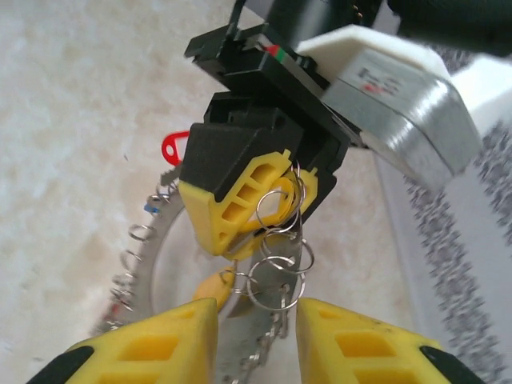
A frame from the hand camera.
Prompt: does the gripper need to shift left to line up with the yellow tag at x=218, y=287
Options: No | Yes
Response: Yes

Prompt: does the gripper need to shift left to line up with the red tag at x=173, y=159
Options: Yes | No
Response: Yes

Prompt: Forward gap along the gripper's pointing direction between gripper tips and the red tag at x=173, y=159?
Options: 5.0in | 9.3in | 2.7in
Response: 5.0in

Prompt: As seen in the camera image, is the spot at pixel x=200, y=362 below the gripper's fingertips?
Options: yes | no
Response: yes

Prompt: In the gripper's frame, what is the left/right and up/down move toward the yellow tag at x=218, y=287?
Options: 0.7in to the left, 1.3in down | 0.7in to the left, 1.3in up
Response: 0.7in to the left, 1.3in down

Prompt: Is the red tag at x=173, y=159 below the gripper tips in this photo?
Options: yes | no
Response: no

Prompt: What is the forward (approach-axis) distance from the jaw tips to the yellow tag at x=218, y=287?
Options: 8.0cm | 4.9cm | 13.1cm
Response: 4.9cm

